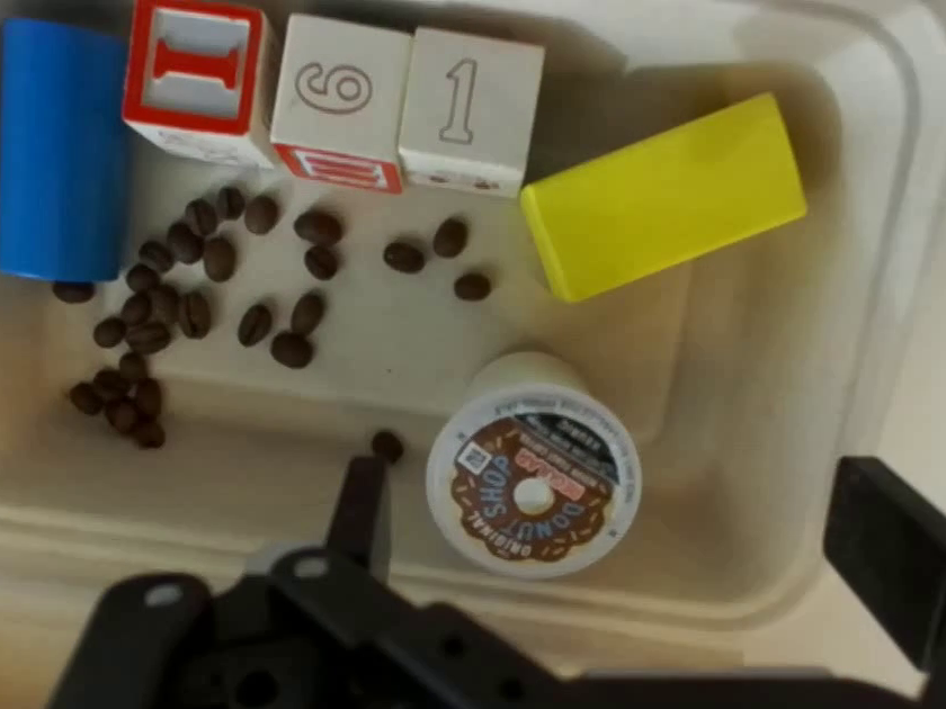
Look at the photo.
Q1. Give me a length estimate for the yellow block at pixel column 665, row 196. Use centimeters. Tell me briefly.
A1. 6.3 centimetres, roughly.

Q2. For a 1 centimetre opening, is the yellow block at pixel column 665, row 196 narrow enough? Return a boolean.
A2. false

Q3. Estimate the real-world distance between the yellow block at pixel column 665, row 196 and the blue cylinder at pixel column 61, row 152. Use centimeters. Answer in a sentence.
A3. My estimate is 14.5 centimetres.

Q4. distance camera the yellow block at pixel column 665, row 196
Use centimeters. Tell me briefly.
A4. About 19.1 centimetres.

